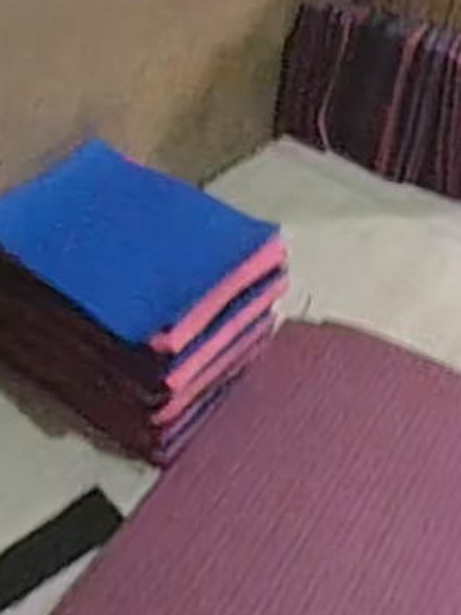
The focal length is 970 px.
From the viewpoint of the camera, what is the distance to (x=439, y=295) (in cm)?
102.7

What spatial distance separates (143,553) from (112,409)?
0.129m

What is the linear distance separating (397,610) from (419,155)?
1.892 ft

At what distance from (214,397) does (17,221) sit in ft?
0.724

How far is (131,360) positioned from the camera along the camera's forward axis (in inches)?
32.00

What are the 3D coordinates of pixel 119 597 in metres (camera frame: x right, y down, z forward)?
(-0.081, 0.207, 0.723)

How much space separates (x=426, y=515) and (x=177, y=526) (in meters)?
0.191

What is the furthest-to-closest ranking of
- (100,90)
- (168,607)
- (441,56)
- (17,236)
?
(441,56)
(100,90)
(17,236)
(168,607)

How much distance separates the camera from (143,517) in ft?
2.543

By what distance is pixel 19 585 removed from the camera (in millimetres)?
752

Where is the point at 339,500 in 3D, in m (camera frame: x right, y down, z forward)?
(0.084, 0.148, 0.779)

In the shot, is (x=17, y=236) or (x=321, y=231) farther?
(x=321, y=231)

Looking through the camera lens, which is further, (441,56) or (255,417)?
(441,56)

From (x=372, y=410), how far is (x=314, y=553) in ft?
0.499

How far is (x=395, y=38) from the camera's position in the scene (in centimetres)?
105.6

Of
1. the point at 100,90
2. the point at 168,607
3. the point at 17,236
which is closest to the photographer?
the point at 168,607

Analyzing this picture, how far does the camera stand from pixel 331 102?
1.130m

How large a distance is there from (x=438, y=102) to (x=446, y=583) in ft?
1.827

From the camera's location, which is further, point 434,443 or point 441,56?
point 441,56

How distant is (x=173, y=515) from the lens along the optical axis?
2.507 feet

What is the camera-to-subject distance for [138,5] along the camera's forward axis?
851 millimetres

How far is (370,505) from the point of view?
77.8 centimetres

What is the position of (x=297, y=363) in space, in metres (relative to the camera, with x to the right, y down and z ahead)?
(0.059, 0.048, 0.876)
